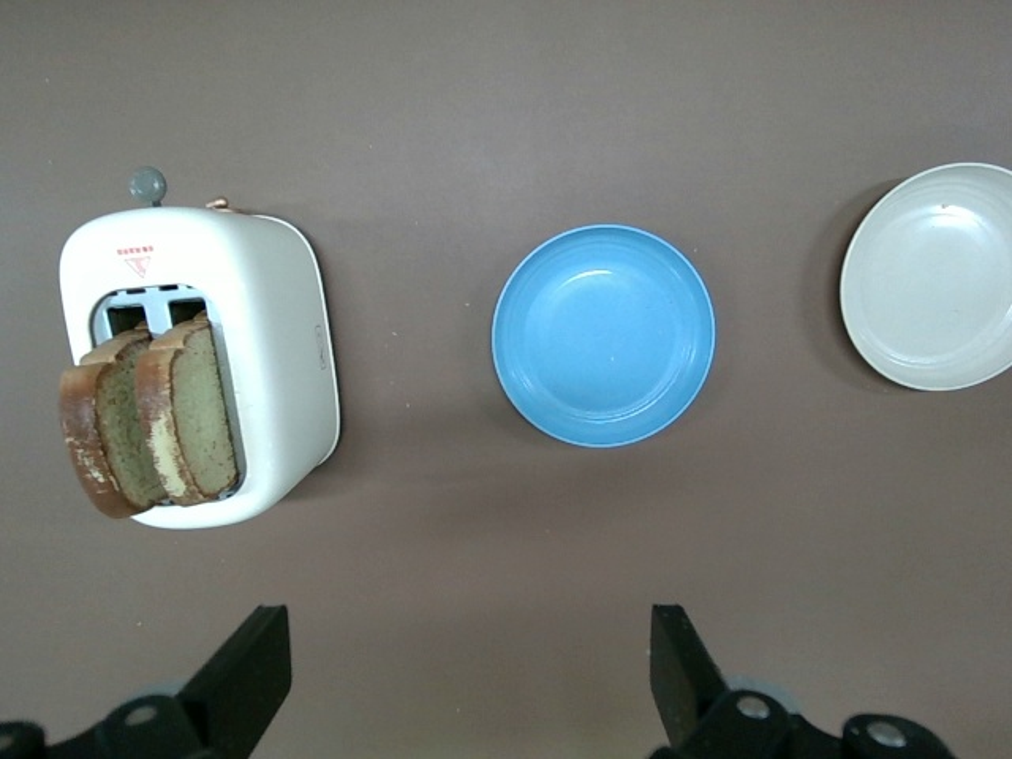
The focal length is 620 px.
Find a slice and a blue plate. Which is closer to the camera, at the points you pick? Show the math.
Slice: pixel (103, 435), depth ≈ 35.0 cm
Blue plate: pixel (603, 324), depth ≈ 56.2 cm
Comparison: 35.0 < 56.2
Closer to the camera: slice
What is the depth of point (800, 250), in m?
0.554
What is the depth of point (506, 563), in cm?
61.4
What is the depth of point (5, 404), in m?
0.580
